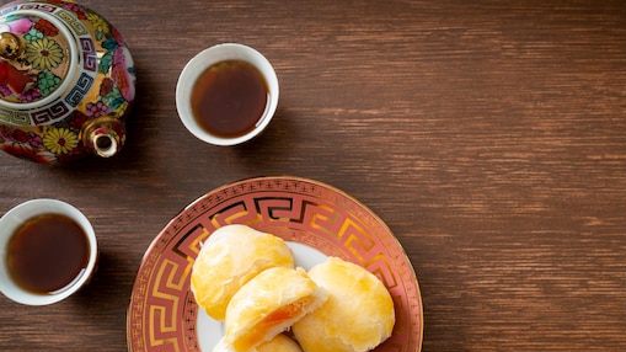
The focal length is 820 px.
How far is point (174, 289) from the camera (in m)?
0.467
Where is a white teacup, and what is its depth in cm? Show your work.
Pixel: (207, 65)
Edge pixels: (180, 115), (269, 64)
Size in pixels = √((269 − 180)² + (115 − 64)²) = 103 px
Real size ≈ 6.0 cm
Distance from the camera = focal length × real size ÷ size in pixels = 820 × 6.0 ÷ 103 = 47.8 cm
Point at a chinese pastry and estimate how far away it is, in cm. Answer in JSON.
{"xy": [346, 315], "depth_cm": 43.7}
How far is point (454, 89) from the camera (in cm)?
50.1
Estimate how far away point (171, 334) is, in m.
0.465
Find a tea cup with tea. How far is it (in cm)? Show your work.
Pixel: (226, 94)
Edge pixels: (186, 127), (268, 60)
Size in pixels = √((268 − 186)² + (127 − 60)²) = 106 px
Real size ≈ 6.2 cm
Distance from the camera = focal length × real size ÷ size in pixels = 820 × 6.2 ÷ 106 = 48.0 cm
